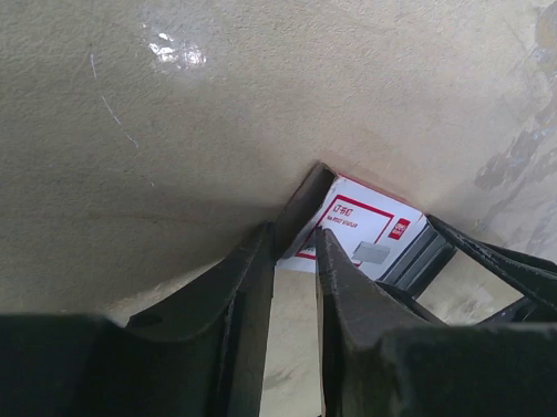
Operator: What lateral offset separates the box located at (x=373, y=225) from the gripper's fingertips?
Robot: 3.1 centimeters to the right or so.
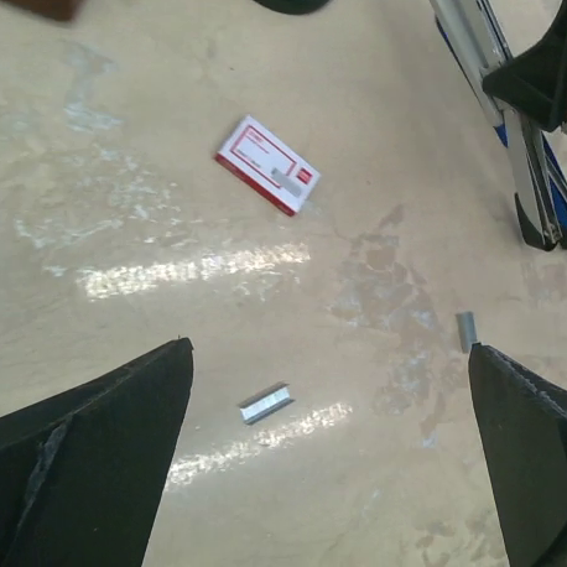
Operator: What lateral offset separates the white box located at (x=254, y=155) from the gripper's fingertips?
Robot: 6.2 centimeters to the left or so.
